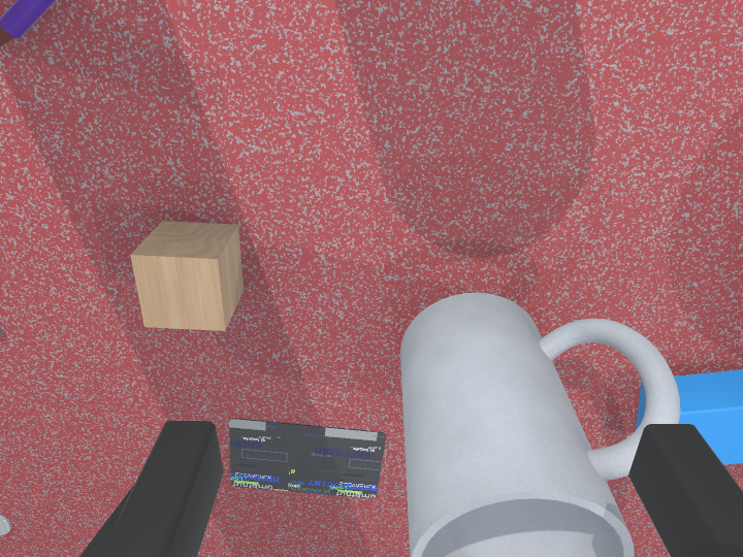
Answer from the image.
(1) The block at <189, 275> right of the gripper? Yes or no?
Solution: No.
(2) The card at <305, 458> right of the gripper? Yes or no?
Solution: No.
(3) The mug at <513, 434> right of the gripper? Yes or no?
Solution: Yes.
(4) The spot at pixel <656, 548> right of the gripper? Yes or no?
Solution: Yes.
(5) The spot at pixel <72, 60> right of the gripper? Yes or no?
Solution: No.
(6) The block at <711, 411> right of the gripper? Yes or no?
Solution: Yes.
